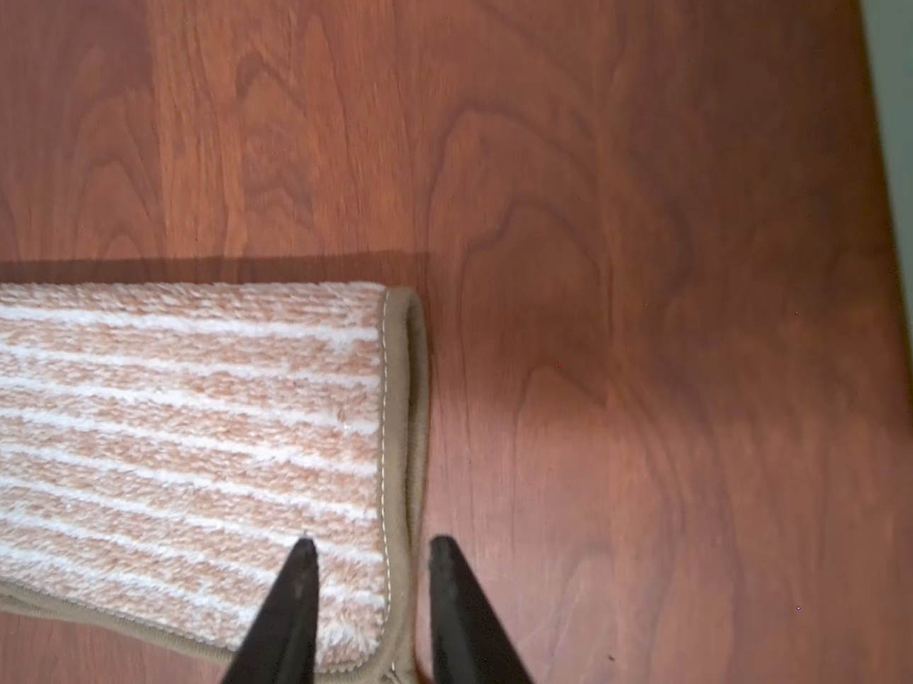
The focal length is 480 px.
[request] Let me know the depth of the dishcloth at pixel (x=106, y=444). In centimeters, please. Return JSON.
[reply] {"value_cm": 18.2}
[request] so is the dishcloth at pixel (x=106, y=444) left of the tool tip or what
Return JSON.
[reply] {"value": true}
